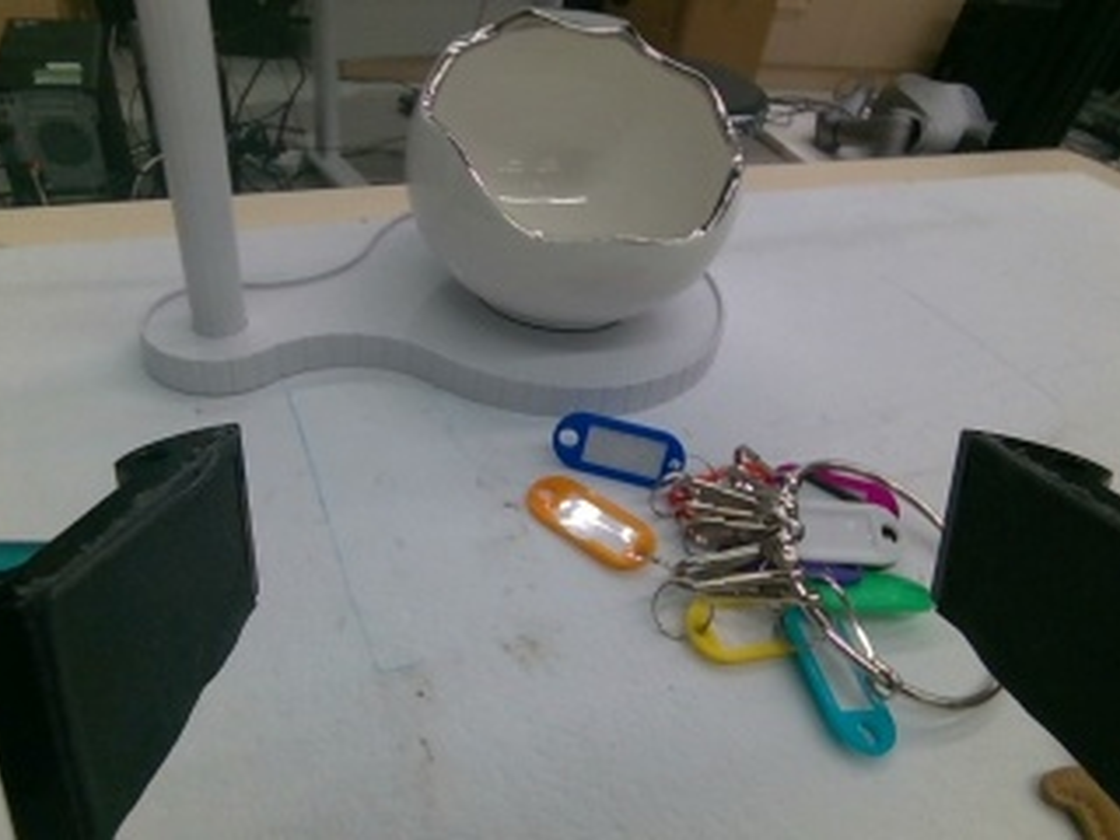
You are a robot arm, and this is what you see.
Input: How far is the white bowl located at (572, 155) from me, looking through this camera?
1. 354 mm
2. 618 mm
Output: 1
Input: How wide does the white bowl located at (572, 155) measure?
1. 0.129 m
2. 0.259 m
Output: 1
